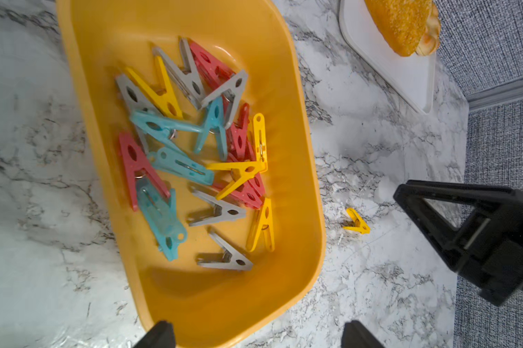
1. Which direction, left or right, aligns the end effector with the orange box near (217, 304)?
left
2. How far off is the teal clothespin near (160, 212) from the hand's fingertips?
120 millimetres
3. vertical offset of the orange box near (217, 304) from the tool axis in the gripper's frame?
80 millimetres down
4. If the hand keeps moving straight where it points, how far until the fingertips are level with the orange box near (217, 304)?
79 millimetres
